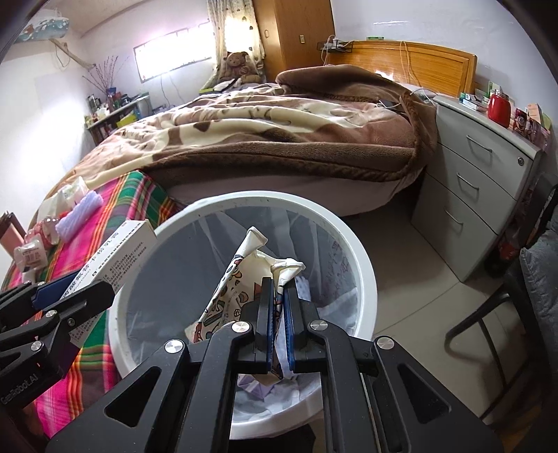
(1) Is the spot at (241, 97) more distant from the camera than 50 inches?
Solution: No.
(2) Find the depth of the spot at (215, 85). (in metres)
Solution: Around 1.918 metres.
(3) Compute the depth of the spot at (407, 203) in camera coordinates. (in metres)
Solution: Around 0.936 metres.
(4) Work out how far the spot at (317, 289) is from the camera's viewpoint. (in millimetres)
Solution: Around 270 millimetres.
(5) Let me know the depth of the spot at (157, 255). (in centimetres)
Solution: Around 22.1 centimetres.
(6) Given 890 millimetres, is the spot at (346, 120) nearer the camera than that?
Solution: Yes.
